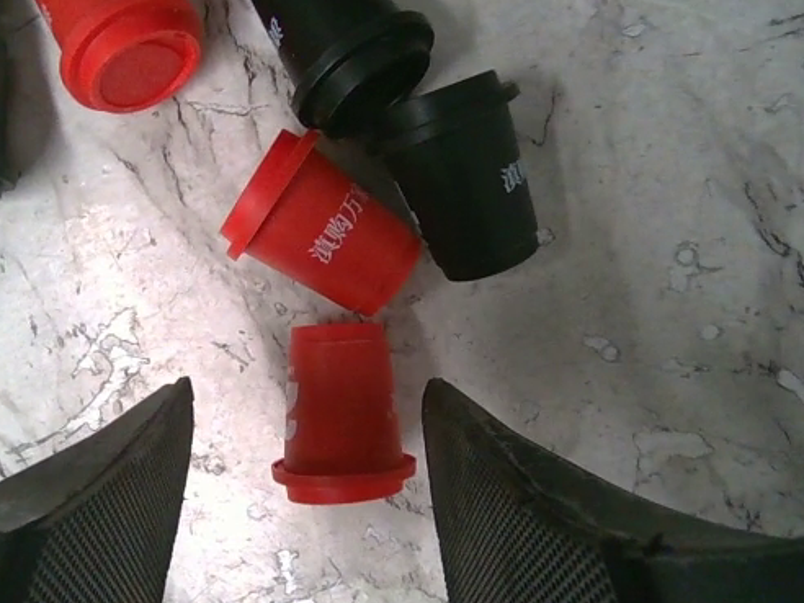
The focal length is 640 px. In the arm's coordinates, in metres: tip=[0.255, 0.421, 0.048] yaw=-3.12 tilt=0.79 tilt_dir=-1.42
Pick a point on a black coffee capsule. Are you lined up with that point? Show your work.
Black coffee capsule: at (355, 54)
Where the gripper would land if it went straight down: (295, 397)
Offset right in the picture ≈ 0.015 m
Offset up in the picture ≈ 0.076 m
Picture right, in the arm's axes = (cos(yaw), sin(yaw)) = (cos(-3.12), sin(-3.12)) = (-1.000, -0.022)
Picture up, in the arm's axes = (-sin(yaw), cos(yaw)) = (0.022, -1.000)
Move = offset right · picture right + offset up · picture up = 0.015 · (-1.000, -0.022) + 0.076 · (0.022, -1.000) = (-0.013, -0.076) m
Goal = tip + move = (0.255, 0.421) + (-0.013, -0.076) = (0.242, 0.345) m
Length of the move = √((-0.013)² + (-0.076)²) = 0.077 m
Lined up (within 0.02 m)? 0.077 ≥ 0.02, so no
